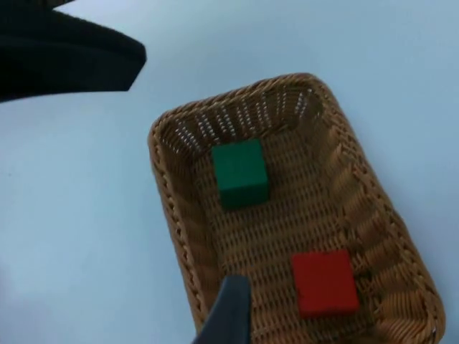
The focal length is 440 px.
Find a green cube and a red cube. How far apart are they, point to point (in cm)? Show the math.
Green cube: at (240, 173), depth ≈ 41.9 cm
Red cube: at (325, 282), depth ≈ 36.7 cm
Difference across the image ≈ 11.6 cm
Depth difference = 41.9 - 36.7 = 5.2 cm
Total distance = sqrt(difference across the image^2 + depth difference^2) = sqrt(11.6^2 + 5.2^2) = 12.7 cm
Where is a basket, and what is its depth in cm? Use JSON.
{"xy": [169, 180], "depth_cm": 42.1}
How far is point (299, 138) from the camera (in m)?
0.483
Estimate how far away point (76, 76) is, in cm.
14.8
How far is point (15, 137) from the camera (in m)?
0.532
